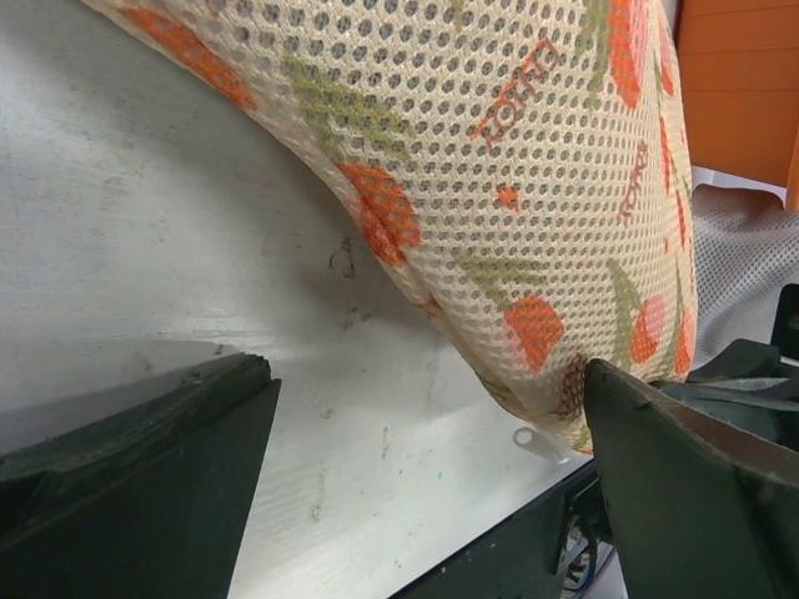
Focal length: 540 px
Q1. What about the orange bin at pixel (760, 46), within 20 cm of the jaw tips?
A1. no

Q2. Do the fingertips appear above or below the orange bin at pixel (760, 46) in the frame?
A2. below

